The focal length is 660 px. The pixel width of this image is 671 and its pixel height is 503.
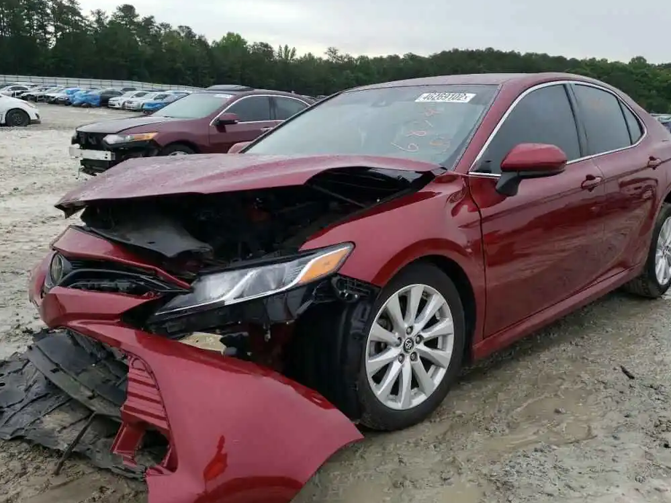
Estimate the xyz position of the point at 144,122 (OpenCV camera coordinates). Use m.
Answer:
(-2.76, -1.86, 9.55)

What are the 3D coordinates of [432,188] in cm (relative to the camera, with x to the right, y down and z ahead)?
(43, -28, 286)

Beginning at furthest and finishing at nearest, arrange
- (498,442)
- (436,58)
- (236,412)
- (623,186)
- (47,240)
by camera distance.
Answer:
(436,58), (47,240), (623,186), (498,442), (236,412)

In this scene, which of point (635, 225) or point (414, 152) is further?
point (635, 225)

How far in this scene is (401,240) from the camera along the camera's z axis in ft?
8.52

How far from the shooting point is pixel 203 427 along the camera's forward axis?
1.98 meters

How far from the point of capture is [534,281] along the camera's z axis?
3.30 metres

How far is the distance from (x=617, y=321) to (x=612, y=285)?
37 cm

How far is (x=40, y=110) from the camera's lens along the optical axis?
114 ft

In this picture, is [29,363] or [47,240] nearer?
[29,363]

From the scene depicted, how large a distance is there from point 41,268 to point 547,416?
8.11ft

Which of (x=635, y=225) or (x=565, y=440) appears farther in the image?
(x=635, y=225)

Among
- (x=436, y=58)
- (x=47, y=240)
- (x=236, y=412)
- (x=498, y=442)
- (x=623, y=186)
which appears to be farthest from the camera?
(x=436, y=58)

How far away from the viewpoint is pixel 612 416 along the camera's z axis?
299 cm

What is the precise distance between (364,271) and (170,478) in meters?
0.98

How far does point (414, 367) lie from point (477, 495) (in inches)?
23.0

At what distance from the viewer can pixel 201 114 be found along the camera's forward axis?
32.9ft

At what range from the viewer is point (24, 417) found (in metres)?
2.70

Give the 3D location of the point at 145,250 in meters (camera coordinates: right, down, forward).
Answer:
(-0.70, 0.00, 2.43)

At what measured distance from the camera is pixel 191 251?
242 cm

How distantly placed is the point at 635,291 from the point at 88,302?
12.5 feet

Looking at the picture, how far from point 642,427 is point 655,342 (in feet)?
3.88

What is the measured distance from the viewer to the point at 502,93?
343 centimetres
